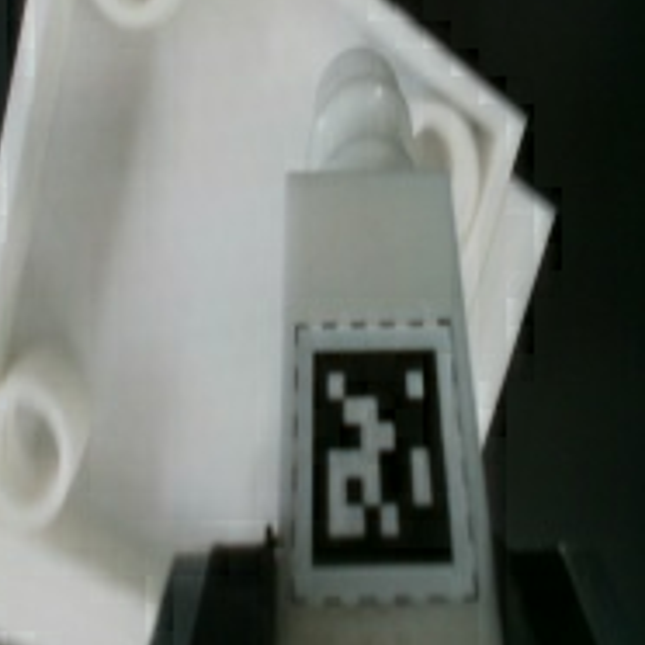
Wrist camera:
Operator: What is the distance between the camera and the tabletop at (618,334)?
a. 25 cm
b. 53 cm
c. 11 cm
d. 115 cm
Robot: a
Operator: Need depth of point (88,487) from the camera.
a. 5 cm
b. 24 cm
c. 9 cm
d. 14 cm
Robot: b
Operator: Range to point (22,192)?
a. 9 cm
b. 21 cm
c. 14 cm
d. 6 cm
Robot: b
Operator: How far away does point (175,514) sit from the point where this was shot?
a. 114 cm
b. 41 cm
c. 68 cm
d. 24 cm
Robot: d
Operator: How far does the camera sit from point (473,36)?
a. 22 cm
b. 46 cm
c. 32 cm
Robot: a
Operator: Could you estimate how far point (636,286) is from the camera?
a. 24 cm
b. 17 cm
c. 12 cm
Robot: a
